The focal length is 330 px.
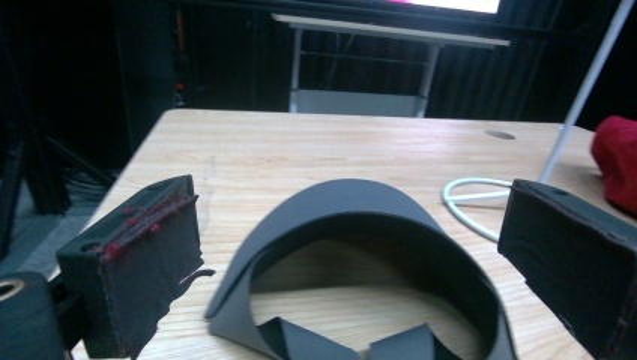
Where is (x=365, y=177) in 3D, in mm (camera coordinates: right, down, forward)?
(52, -2, 349)

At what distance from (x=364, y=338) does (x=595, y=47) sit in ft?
5.315

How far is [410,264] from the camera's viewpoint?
23.4 centimetres

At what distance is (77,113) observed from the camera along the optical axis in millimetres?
1265

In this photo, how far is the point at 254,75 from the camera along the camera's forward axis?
159.0 centimetres

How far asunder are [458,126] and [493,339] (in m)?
0.487

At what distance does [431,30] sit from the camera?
122.0 centimetres

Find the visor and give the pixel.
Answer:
[353, 215]

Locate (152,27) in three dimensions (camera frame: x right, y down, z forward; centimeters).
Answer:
(-63.8, -59.1, 125.3)

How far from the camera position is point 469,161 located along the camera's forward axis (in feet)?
1.404

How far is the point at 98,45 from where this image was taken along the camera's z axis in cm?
119.2

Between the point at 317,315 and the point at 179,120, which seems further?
the point at 179,120

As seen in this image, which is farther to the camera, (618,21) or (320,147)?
(320,147)

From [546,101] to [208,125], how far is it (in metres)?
1.534

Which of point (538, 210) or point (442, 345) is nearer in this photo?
point (538, 210)

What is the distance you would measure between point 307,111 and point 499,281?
1674 millimetres

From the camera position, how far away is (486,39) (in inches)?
51.73

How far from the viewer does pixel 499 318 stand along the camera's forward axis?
0.148 meters
